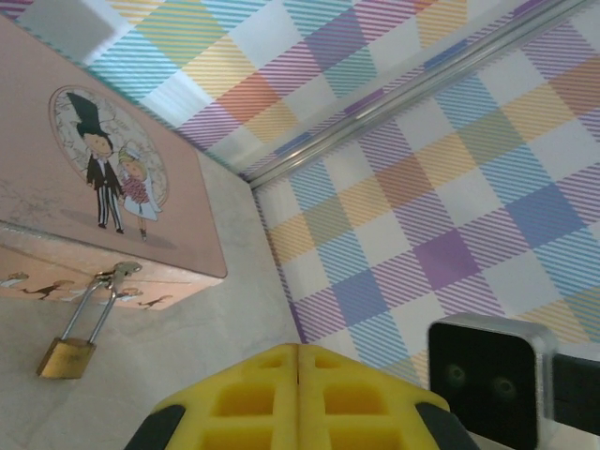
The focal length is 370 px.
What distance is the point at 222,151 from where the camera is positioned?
0.75 metres

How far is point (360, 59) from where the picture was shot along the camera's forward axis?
2.168ft

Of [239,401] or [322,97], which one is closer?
[239,401]

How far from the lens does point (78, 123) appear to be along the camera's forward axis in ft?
0.91

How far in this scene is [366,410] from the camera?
72 mm

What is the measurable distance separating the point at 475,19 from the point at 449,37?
5.1 centimetres

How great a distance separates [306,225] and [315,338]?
0.784 feet

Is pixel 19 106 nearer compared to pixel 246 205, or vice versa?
pixel 19 106

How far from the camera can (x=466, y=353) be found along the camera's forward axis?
0.14m

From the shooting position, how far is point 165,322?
0.39 meters

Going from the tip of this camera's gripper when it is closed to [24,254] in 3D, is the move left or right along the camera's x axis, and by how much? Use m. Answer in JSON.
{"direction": "left", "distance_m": 0.161}

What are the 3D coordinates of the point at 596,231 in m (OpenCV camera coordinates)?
(0.491, 0.008, 0.592)

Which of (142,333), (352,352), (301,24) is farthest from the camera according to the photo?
(352,352)

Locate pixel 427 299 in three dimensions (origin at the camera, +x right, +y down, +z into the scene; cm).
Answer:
(24.4, 13.4, 67.1)

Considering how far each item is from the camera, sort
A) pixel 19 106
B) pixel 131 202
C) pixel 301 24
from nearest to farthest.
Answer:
pixel 19 106 < pixel 131 202 < pixel 301 24

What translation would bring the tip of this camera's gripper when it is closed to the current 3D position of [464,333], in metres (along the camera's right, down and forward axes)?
(0.066, 0.007, 0.050)

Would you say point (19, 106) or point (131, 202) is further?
point (131, 202)

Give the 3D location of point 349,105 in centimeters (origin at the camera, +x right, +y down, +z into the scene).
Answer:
(11.4, -25.2, 76.8)

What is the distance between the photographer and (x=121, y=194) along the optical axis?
0.29 metres

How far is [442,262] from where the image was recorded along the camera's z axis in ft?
2.22

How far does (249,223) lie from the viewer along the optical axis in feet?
2.37

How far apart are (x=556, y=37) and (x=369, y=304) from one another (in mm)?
617

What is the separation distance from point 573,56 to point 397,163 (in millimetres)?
364

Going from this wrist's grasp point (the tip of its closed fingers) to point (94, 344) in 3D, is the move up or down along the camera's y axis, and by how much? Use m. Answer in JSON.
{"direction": "down", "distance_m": 0.054}

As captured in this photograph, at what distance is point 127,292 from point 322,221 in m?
0.52

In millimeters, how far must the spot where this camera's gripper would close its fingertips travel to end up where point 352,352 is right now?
645

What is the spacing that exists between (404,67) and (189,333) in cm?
62.6
